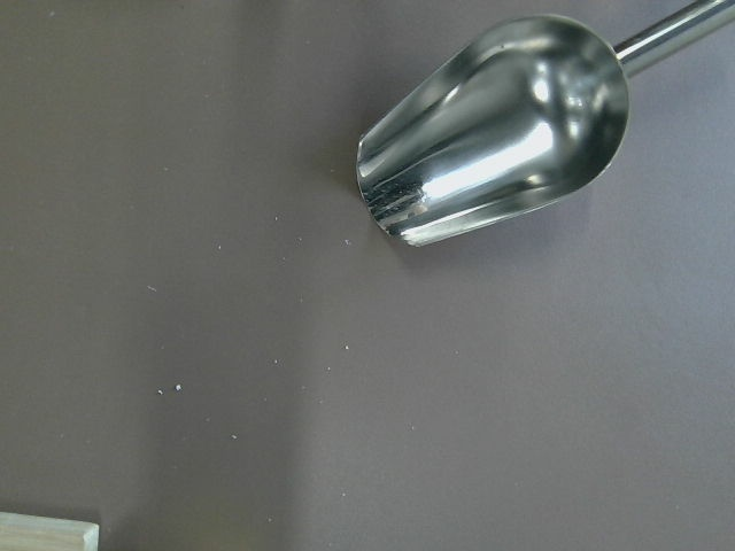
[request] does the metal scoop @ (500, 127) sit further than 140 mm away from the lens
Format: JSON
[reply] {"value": true}
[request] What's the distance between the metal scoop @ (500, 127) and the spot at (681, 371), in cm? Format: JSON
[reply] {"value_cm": 18.1}
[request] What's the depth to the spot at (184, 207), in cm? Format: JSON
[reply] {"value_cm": 31.5}
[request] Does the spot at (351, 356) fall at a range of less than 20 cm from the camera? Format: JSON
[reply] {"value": false}
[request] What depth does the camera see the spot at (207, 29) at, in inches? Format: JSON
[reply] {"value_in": 12.4}
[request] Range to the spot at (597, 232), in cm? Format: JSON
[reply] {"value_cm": 31.6}
